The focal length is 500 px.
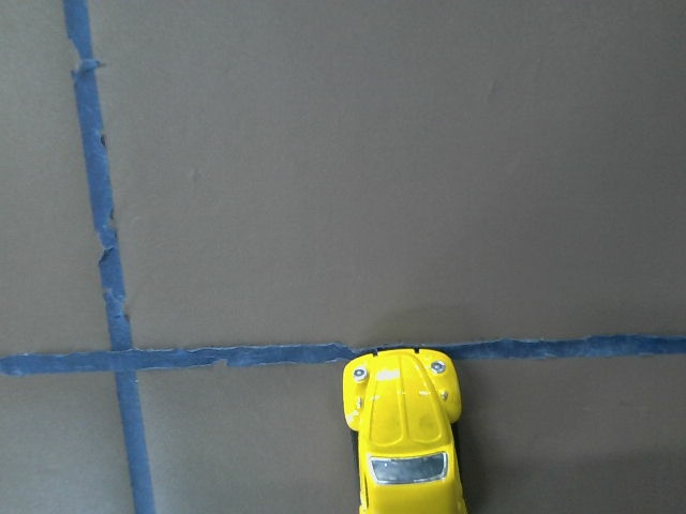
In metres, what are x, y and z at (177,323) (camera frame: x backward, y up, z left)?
(-0.223, -0.029, 0.074)

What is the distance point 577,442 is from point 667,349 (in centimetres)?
5.6

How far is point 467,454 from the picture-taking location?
0.227 meters

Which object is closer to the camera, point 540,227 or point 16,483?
point 540,227

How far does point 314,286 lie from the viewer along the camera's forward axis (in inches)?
8.52

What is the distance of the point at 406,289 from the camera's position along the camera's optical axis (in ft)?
0.704

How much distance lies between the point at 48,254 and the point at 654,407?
0.275 meters

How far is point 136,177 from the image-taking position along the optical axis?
0.212 meters

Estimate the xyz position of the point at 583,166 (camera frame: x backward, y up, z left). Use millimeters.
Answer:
(-201, 38, -97)

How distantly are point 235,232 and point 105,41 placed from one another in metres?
0.093

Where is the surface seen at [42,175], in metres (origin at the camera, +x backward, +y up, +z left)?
(-0.214, 0.037, 0.129)

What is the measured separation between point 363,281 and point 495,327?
6.0cm

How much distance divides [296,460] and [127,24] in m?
0.203

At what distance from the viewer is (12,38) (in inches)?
8.05

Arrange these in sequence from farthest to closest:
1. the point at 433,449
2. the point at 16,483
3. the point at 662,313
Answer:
the point at 16,483, the point at 662,313, the point at 433,449

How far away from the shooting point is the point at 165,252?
0.217 m

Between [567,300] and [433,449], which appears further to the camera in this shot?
[567,300]

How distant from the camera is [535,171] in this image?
0.665 feet

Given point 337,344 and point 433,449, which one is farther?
point 337,344

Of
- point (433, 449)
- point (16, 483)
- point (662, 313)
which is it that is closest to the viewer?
point (433, 449)

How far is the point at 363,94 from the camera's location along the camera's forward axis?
20.1 centimetres

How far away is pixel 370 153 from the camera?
20.5 centimetres

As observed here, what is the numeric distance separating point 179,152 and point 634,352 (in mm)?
212
